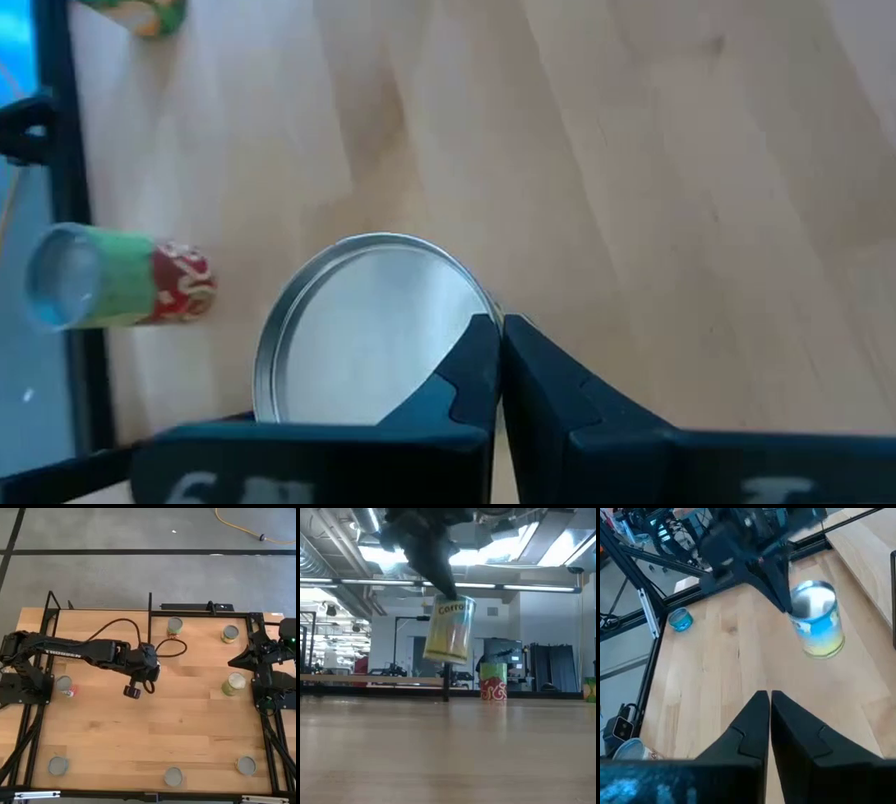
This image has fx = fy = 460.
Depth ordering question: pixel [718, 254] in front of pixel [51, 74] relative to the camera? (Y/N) Y
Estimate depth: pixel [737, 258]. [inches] 9.2
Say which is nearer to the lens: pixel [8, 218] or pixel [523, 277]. pixel [523, 277]
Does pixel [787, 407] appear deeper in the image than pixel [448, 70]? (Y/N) N
